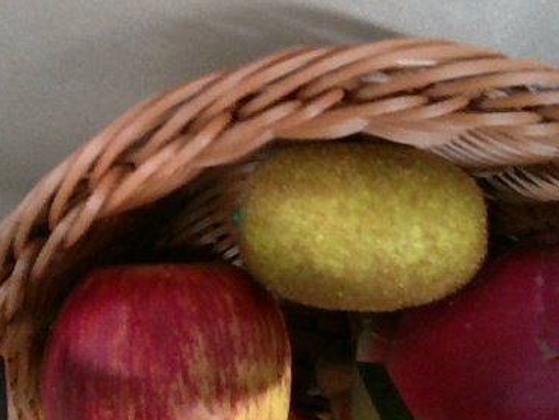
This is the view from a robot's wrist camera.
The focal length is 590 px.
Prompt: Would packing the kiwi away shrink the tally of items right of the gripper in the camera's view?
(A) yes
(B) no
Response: A

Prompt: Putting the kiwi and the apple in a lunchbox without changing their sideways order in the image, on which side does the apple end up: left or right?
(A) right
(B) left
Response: B

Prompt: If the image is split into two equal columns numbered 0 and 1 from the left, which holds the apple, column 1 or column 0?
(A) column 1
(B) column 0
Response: B

